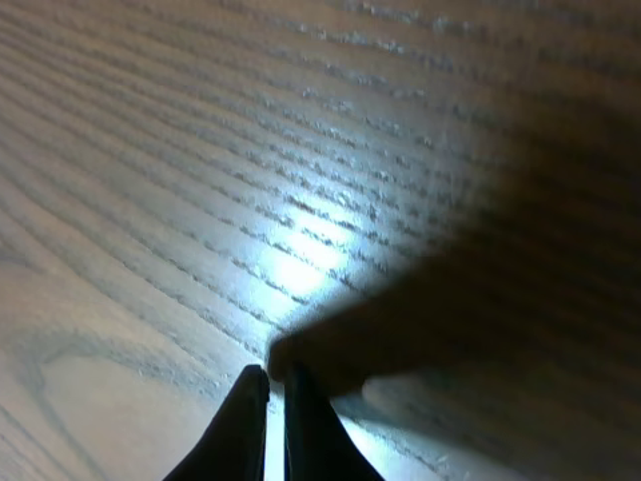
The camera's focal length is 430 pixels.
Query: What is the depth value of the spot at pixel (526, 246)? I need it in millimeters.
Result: Roughly 72 mm
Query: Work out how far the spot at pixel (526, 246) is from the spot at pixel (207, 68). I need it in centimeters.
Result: Roughly 6.5 cm
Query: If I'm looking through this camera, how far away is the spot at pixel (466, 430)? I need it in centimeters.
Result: Roughly 8.5 cm
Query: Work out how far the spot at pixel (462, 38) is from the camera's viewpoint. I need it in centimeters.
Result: Roughly 6.6 cm
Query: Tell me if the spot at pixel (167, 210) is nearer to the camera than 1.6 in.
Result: No
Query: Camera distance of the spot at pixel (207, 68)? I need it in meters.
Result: Roughly 0.082 m
